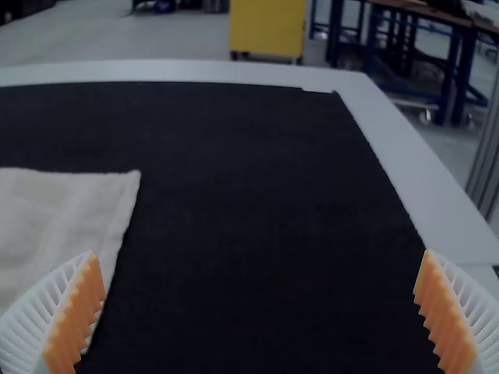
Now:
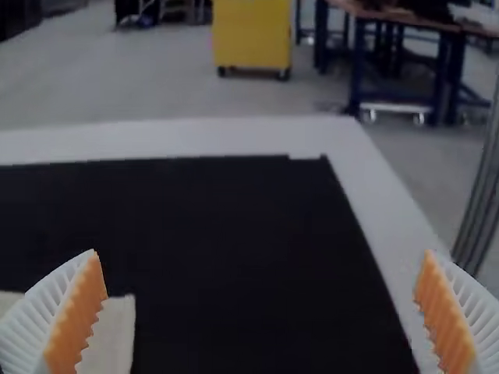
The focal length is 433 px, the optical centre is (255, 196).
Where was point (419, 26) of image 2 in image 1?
[432, 19]
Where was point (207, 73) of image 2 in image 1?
[221, 55]
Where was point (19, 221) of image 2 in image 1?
[30, 121]
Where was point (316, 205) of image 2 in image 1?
[327, 122]
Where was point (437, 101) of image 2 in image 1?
[445, 101]
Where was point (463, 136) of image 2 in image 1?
[469, 134]
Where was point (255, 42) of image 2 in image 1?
[270, 29]
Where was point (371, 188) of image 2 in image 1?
[380, 120]
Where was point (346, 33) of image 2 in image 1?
[359, 30]
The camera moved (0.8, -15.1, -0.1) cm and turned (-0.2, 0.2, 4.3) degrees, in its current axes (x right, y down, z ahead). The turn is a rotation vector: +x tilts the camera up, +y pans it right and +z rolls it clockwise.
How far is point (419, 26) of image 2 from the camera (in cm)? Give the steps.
In image 1: (432, 19)
Lens distortion: too large to triangulate
Depth ≈ 248.4 cm
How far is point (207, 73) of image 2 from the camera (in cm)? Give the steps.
In image 1: (221, 55)
Lens distortion: too large to triangulate
Depth ≈ 387.9 cm
